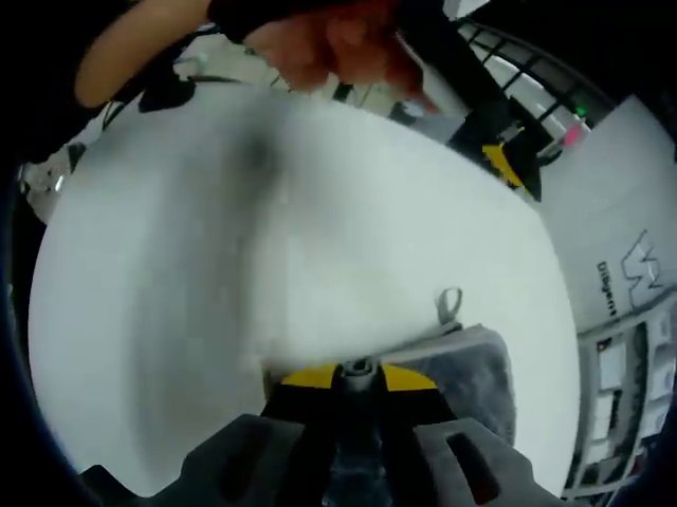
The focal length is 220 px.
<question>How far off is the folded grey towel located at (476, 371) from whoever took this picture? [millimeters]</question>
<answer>141 millimeters</answer>
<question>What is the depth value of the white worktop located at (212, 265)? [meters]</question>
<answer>0.147 meters</answer>
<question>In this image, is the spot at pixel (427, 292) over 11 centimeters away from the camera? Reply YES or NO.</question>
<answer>YES</answer>
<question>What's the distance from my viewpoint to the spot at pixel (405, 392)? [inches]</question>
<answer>3.2 inches</answer>
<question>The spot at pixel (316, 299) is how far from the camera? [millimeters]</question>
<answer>173 millimeters</answer>
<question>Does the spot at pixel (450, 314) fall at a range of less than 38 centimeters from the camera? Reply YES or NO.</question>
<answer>YES</answer>
